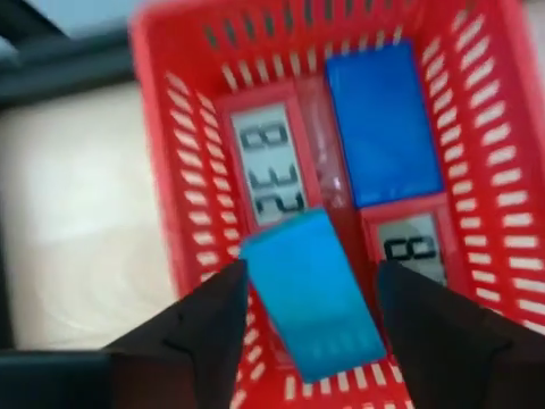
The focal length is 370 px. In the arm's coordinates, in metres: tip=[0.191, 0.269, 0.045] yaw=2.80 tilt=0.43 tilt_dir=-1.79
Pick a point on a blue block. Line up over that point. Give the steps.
Blue block: at (299, 267)
Where the gripper would land: (310, 268)
Offset right in the picture ≈ -0.004 m
Offset up in the picture ≈ 0.000 m
Picture right, in the arm's axes = (cos(yaw), sin(yaw)) = (cos(2.80), sin(2.80)) = (-0.942, 0.335)
Picture up, in the arm's axes = (-sin(yaw), cos(yaw)) = (-0.335, -0.942)
Move = offset right * picture right + offset up * picture up = -0.004 * (-0.942, 0.335) + 0.000 * (-0.335, -0.942) = (0.004, -0.001) m
New position = tip + move = (0.191, 0.269) + (0.004, -0.001) = (0.195, 0.268) m
Distance to move = sqrt(0.004^2 + (-0.001)^2) = 0.004 m
Already lined up (within 0.02 m)? 0.004 < 0.02, so yes
